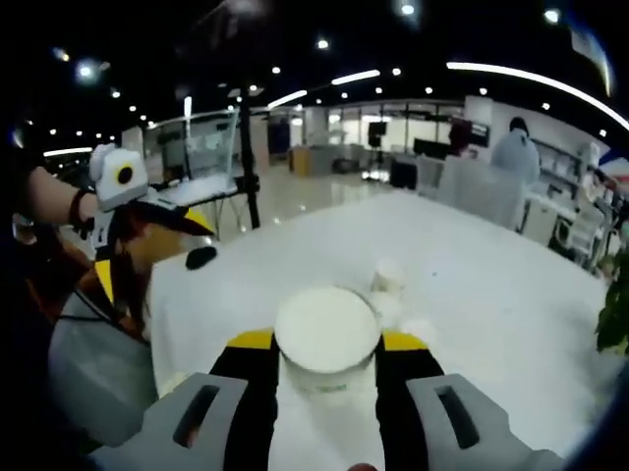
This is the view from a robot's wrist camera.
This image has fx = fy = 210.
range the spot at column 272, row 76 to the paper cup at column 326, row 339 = 540 cm
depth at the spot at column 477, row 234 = 64 cm
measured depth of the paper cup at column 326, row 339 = 9 cm
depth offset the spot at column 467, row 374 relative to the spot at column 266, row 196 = -353 cm
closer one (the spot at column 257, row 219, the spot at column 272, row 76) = The spot at column 257, row 219
